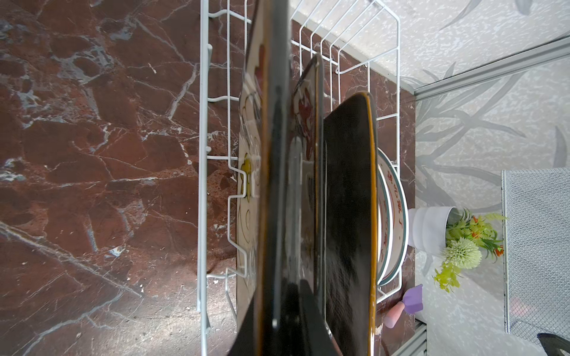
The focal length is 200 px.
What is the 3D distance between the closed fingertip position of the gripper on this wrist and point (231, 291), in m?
0.238

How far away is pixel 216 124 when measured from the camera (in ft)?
0.934

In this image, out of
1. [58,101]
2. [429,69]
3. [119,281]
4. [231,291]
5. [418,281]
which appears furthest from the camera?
[418,281]

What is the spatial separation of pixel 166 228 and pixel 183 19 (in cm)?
25.4

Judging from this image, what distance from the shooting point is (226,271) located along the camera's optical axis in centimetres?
28.8

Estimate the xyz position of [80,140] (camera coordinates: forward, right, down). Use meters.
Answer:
(0.203, -0.208, -0.035)

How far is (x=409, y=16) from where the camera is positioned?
1.351 feet

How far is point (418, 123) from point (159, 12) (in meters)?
0.783

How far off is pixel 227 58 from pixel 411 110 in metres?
0.593

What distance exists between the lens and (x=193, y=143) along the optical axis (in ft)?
0.875

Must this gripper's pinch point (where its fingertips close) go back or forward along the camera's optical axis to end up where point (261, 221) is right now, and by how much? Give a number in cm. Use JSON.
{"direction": "back", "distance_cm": 3.1}

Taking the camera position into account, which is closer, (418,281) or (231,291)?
(231,291)

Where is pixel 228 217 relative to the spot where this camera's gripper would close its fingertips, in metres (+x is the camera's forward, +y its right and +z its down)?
(0.177, -0.074, 0.001)

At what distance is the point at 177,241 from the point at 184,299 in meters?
0.071

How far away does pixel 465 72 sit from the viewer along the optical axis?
58.8cm

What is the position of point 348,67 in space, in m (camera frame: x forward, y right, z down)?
(0.458, 0.148, -0.234)

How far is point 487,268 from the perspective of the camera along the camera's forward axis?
21.80 inches

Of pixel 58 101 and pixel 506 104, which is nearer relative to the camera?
pixel 58 101

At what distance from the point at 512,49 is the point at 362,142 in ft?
2.221

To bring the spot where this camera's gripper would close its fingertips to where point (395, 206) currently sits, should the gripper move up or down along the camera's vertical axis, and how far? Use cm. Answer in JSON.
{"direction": "up", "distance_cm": 2.1}

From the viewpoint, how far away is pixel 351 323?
0.527ft

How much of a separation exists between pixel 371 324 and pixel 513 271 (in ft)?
1.800

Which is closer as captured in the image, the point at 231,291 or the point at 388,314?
the point at 231,291

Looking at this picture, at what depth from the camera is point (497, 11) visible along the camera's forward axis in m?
0.398

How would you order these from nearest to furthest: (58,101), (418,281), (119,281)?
(58,101), (119,281), (418,281)

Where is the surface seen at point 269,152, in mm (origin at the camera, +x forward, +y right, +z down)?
(63, -5, -7)

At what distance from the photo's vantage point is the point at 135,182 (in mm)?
229
